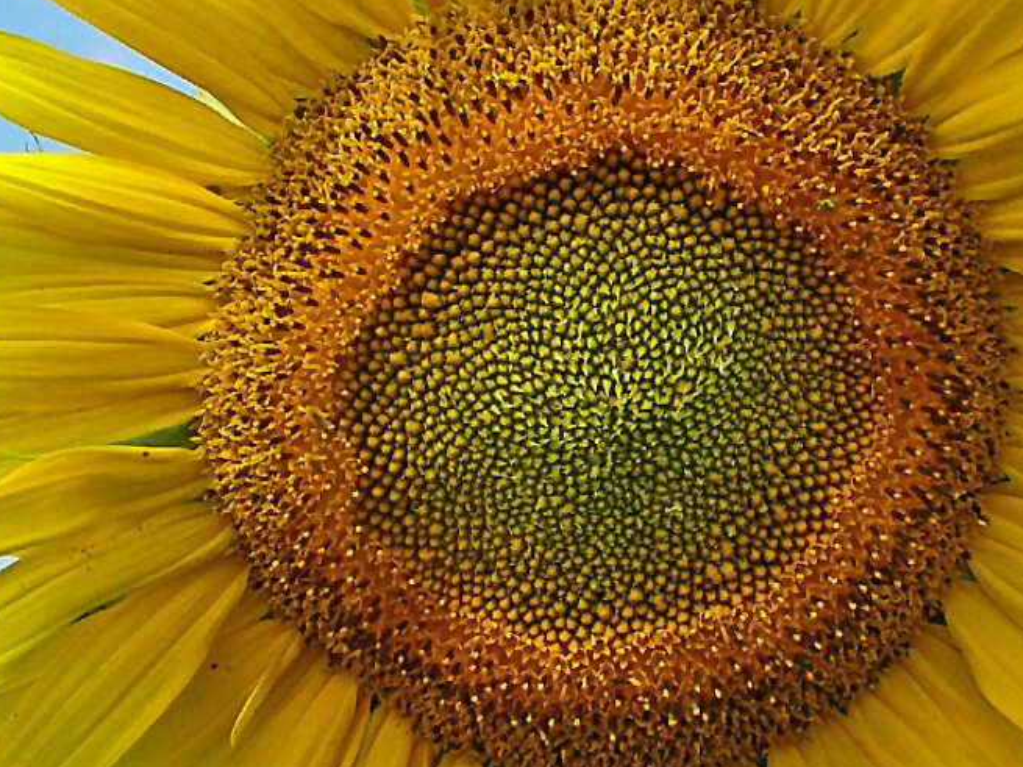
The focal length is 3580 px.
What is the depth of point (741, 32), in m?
0.547
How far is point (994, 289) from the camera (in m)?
0.557
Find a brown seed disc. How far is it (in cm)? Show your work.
Pixel: (606, 380)
Endpoints: (213, 385), (1005, 374)
Size in pixels = sqrt((1005 - 213)^2 + (385 - 374)^2) = 792 px
Actual size ≈ 12.3 cm
Distance = focal length * actual size / size in pixels = 3580 * 12.3 / 792 = 55.6 cm
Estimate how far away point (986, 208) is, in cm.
55.4
